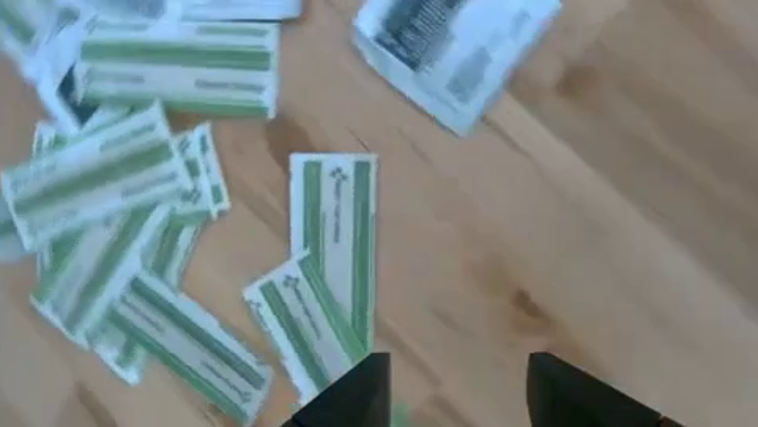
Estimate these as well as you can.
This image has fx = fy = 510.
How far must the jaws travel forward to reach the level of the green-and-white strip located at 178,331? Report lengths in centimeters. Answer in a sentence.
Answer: The green-and-white strip located at 178,331 lies ahead of the gripper tips, along the gripper axis, by 10.3 cm.
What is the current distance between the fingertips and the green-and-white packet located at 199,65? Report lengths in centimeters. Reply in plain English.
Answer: Straight-line range from the fingertips to the green-and-white packet located at 199,65: 16.5 cm.
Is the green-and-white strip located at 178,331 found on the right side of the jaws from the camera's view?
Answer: No
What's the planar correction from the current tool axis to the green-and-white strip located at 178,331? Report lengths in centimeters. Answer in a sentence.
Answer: The sideways and vertical offset from the gripper's axis to the green-and-white strip located at 178,331 is 11.4 cm left and 4.1 cm down.
